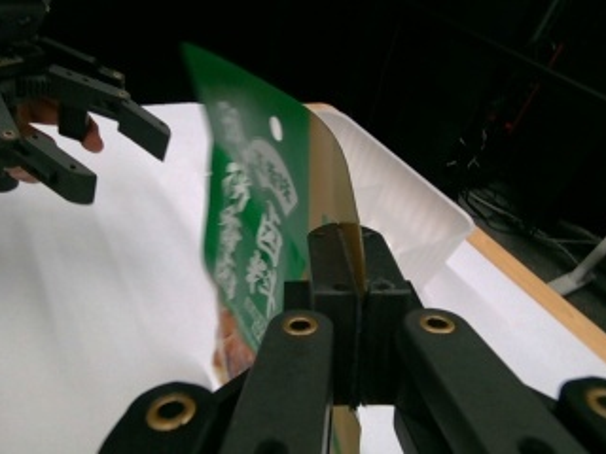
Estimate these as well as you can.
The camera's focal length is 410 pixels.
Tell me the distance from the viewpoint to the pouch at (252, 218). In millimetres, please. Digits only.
166
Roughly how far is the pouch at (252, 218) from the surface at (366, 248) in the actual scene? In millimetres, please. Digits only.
79
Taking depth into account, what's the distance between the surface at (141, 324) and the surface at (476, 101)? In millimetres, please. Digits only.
1637
